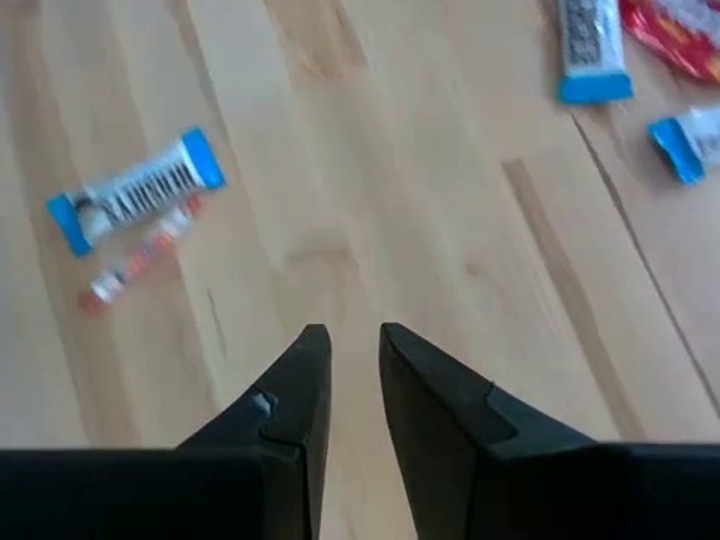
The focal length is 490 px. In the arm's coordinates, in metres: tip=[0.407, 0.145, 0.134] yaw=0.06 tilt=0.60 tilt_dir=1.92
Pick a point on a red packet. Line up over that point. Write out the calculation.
Red packet: pixel (714, 36)
Where the gripper would land: (394, 362)
Gap right in the picture ≈ 0.163 m
Gap up in the picture ≈ 0.160 m
Picture right, in the arm's axes = (cos(yaw), sin(yaw)) = (cos(0.06), sin(0.06)) = (0.998, 0.060)
Picture up, in the arm's axes = (-sin(yaw), cos(yaw)) = (-0.060, 0.998)
Move = gap right · picture right + gap up · picture up = 0.163 · (0.998, 0.060) + 0.160 · (-0.060, 0.998) = (0.153, 0.169) m
New position = tip + move = (0.407, 0.145) + (0.153, 0.169) = (0.560, 0.314) m
Distance to move = √(0.153² + 0.169²) = 0.228 m
Already lined up (within 0.02 m)? 0.228 ≥ 0.02, so no
